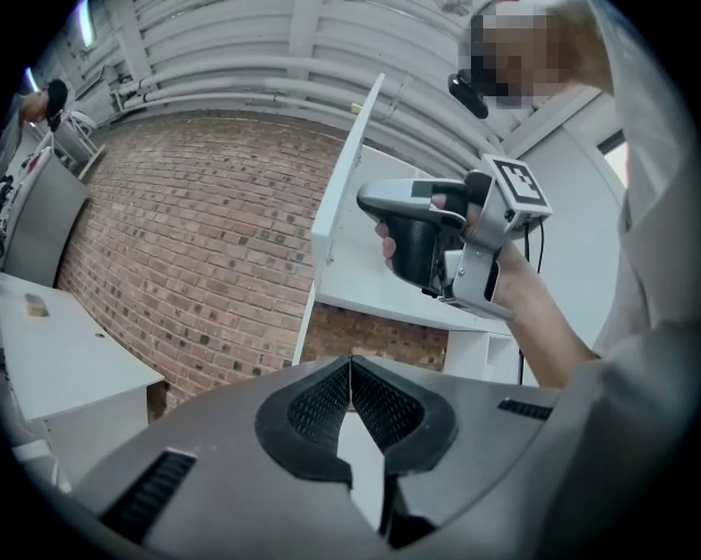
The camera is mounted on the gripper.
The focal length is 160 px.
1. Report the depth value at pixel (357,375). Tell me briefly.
Looking through the camera, pixel (357,375) is about 9.6 cm away.
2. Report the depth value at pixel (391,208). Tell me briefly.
Looking through the camera, pixel (391,208) is about 15.0 cm away.
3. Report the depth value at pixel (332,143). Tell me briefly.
Looking through the camera, pixel (332,143) is about 98.1 cm away.
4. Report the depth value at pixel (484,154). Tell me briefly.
Looking through the camera, pixel (484,154) is about 93.5 cm away.
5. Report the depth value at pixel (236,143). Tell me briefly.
Looking through the camera, pixel (236,143) is about 78.2 cm away.
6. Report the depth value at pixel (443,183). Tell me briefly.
Looking through the camera, pixel (443,183) is about 12.4 cm away.
